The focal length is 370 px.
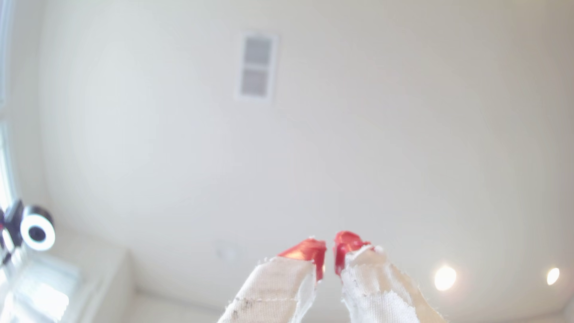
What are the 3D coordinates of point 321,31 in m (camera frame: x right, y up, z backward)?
(0.058, 0.412, -1.036)

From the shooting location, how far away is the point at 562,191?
1.183 meters

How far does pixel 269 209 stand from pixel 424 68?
0.727 metres

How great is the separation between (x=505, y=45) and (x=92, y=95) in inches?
58.97

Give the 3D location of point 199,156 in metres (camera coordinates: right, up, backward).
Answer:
(-0.358, 0.043, -1.256)

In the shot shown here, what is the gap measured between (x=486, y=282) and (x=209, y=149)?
1306 millimetres

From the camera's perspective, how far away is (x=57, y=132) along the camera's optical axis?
1255 mm

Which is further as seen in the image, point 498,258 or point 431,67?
point 498,258

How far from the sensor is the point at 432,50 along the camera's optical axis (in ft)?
3.364

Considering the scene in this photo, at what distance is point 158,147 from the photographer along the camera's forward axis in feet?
4.109

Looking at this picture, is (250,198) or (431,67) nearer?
(431,67)

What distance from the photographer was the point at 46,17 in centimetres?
100.9

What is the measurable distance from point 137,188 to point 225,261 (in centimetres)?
46.9

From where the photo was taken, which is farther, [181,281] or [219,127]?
[181,281]

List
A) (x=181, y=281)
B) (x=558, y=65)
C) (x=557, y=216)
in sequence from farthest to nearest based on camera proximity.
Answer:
(x=181, y=281) → (x=557, y=216) → (x=558, y=65)

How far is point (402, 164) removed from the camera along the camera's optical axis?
1.204 meters

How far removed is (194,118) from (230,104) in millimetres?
142

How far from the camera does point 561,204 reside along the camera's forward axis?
1209 millimetres

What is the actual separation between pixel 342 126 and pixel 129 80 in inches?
29.79

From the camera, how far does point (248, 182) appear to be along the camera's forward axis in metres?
1.282

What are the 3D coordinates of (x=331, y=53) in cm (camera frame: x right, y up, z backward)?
(9.0, 34.9, -106.6)

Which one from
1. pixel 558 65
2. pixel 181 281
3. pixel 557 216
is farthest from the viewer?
pixel 181 281

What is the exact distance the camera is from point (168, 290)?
1.579 meters
